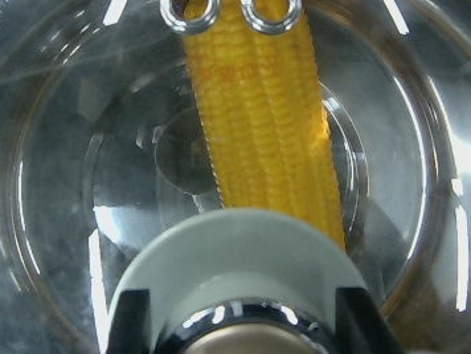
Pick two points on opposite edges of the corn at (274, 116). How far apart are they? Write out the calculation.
Actual span ≈ 4.8 cm
Opposite edges: (203, 131), (323, 106)
Span in the image = √((323 − 203)² + (131 − 106)²) = 123 px
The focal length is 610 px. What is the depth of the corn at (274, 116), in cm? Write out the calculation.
Distance from the camera = focal length × actual span ÷ span in the image = 610 × 4.8 ÷ 123 = 23.8 cm
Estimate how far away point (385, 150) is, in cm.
27.3
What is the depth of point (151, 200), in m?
0.299
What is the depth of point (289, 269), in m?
0.156
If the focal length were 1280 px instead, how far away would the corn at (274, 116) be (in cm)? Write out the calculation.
Distance from the camera = focal length × actual span ÷ span in the image = 1280 × 4.8 ÷ 123 = 50.0 cm
